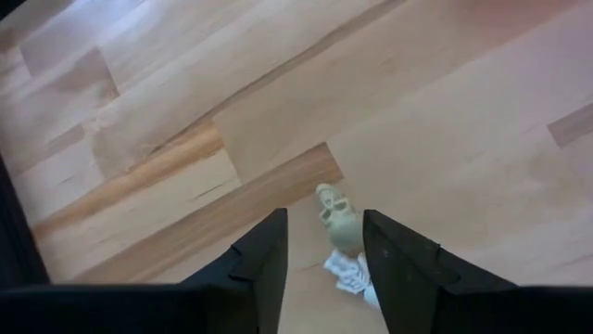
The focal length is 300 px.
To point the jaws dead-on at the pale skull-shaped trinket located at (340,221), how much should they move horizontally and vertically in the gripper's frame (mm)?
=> right 10 mm, then down 20 mm
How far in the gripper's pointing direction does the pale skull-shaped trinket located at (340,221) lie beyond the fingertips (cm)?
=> 3.7 cm
